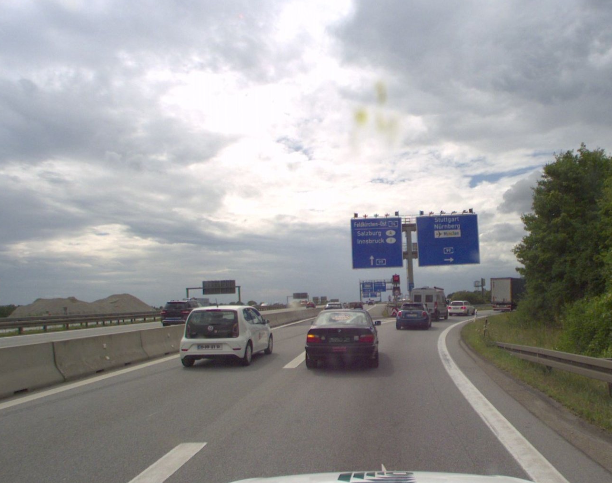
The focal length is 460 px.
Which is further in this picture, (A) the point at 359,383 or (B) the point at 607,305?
(B) the point at 607,305

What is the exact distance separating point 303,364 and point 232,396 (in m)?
3.68

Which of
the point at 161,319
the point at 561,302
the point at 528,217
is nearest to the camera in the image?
the point at 561,302

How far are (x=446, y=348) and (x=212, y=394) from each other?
8514 millimetres

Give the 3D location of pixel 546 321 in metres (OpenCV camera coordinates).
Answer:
(11.99, 3.86, 21.15)

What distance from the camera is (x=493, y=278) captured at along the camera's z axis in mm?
52242

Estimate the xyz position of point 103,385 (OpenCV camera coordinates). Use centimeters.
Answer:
(-382, 277, 926)

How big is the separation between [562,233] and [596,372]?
16840mm

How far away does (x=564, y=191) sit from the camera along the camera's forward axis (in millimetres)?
21867

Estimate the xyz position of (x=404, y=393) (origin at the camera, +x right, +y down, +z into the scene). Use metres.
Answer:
(1.61, 2.43, 7.10)

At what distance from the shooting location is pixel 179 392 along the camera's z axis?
8.18 meters

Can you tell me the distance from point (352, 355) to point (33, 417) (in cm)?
549

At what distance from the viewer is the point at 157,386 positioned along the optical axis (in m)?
8.82

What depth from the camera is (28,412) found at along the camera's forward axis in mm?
6974

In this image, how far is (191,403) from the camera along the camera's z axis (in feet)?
23.3

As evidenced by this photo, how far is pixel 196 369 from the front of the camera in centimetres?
1085

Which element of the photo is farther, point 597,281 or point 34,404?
point 597,281

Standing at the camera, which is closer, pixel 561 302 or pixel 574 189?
pixel 561 302

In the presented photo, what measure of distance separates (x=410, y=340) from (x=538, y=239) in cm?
937

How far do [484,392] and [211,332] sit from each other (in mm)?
5852

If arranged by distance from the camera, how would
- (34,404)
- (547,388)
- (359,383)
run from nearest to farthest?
(547,388)
(34,404)
(359,383)

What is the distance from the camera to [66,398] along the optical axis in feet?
26.3

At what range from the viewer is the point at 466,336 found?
17229 mm
